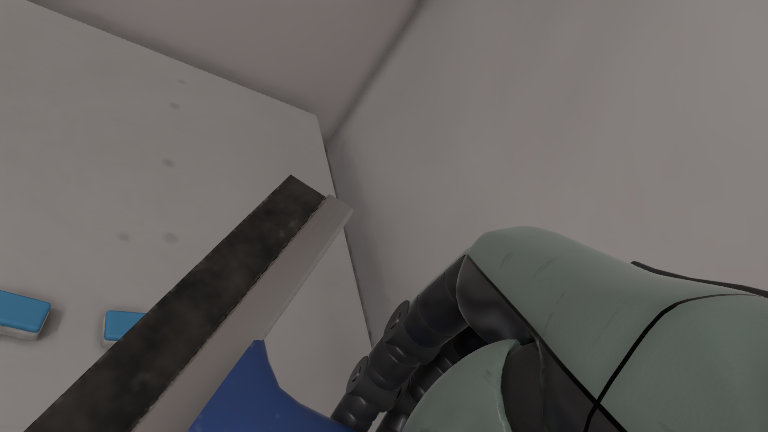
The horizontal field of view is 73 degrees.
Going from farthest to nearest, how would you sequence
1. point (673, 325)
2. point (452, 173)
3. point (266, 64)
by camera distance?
point (266, 64) → point (452, 173) → point (673, 325)

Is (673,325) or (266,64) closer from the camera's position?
(673,325)

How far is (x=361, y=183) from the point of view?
809 millimetres

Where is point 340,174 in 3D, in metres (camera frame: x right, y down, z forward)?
(-0.074, -0.070, 0.877)

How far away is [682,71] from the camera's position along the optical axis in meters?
0.417

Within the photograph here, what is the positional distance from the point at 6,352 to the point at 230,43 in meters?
0.548

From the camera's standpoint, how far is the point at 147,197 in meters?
0.538

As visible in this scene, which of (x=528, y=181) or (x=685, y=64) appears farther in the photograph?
(x=528, y=181)

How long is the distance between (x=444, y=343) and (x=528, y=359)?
0.080 metres

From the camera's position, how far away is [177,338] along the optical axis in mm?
175

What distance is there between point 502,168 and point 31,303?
0.443 m

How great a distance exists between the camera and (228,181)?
2.055ft

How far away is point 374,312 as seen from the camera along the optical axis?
2.267ft

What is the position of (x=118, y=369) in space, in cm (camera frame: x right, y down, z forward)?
(-8.2, 4.7, 15.9)

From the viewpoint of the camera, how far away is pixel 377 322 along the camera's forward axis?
680 millimetres

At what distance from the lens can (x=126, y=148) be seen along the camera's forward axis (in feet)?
1.866

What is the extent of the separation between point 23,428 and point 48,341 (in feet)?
0.218

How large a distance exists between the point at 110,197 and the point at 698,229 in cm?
51.9

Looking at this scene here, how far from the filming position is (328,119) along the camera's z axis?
0.919m

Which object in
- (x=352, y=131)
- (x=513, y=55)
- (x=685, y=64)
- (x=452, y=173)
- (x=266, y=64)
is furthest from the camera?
(x=352, y=131)

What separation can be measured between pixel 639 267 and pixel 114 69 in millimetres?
703

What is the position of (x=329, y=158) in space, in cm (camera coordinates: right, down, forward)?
(-9.8, -10.3, 92.9)

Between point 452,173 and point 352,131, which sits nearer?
point 452,173
